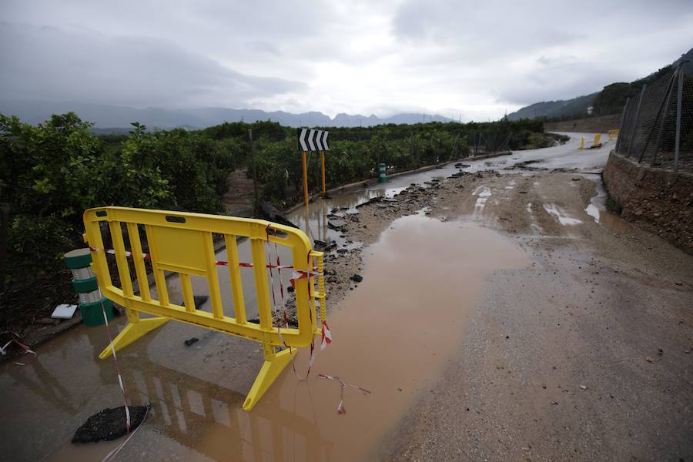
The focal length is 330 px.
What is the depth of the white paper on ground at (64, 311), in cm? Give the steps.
Edge pixels: (51, 317), (77, 305)
Real span ≈ 34.1 cm
Span in the image = sqrt((77 - 51)^2 + (317 - 305)^2) = 29 px
Depth = focal length * real span / span in the image = 330 * 34.1 / 29 = 388.0 cm
